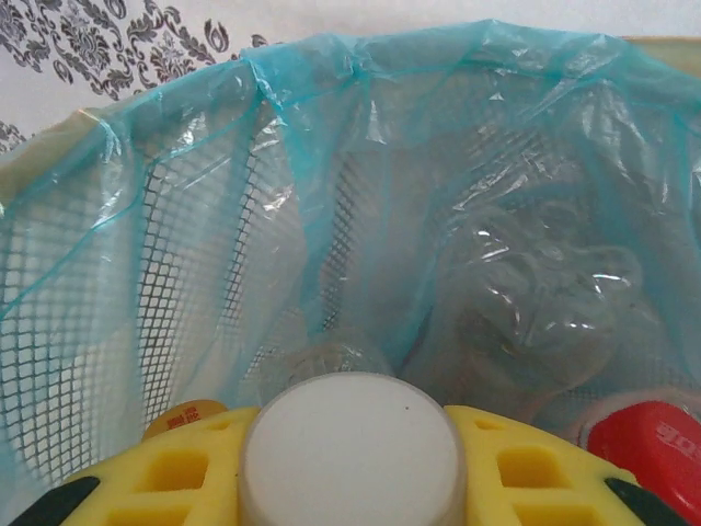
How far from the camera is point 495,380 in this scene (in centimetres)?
16.5

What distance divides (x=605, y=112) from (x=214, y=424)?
128 mm

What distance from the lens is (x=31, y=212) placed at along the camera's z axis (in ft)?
0.24

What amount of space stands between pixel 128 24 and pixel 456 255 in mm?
210

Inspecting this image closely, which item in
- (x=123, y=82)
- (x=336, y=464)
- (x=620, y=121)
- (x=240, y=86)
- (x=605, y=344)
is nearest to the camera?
(x=336, y=464)

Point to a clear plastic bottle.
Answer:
(351, 443)

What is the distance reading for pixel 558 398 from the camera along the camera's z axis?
16.2cm

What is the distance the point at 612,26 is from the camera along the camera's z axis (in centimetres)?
14.6

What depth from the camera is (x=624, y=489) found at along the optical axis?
0.199 ft

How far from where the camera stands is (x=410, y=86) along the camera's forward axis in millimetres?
113

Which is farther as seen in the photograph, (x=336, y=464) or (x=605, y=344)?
(x=605, y=344)

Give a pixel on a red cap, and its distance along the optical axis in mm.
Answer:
(647, 443), 103 mm

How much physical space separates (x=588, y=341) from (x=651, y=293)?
0.083 ft

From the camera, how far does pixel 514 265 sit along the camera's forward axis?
0.15 meters

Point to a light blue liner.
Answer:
(274, 166)

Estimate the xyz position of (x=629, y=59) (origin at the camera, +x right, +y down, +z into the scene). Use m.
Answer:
(0.075, -0.056, 0.115)

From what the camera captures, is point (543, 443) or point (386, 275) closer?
point (543, 443)

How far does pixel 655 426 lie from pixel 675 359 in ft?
0.19

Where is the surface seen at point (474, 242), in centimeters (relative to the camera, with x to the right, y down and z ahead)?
(4.2, -0.8, 14.6)

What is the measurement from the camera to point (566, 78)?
0.12 m
